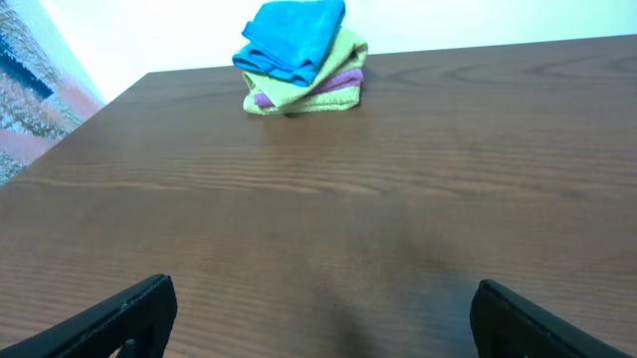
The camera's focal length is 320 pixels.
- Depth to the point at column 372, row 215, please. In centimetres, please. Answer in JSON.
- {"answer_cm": 30.2}
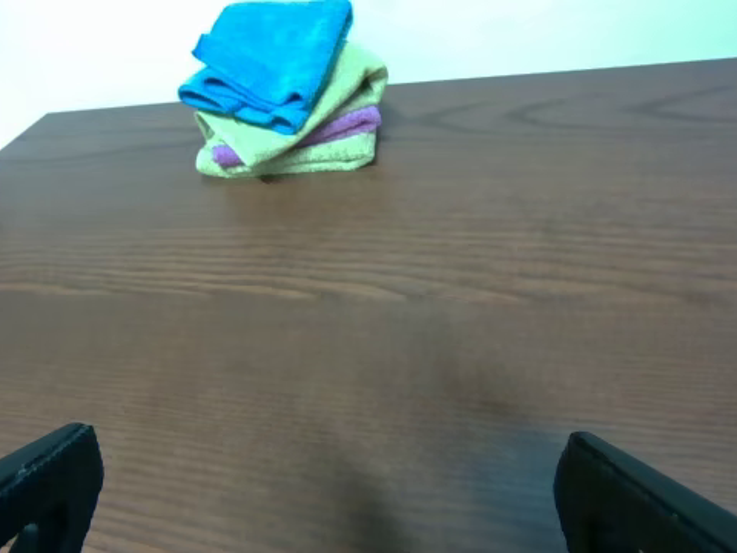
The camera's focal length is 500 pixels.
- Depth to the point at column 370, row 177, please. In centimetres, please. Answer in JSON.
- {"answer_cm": 43.9}
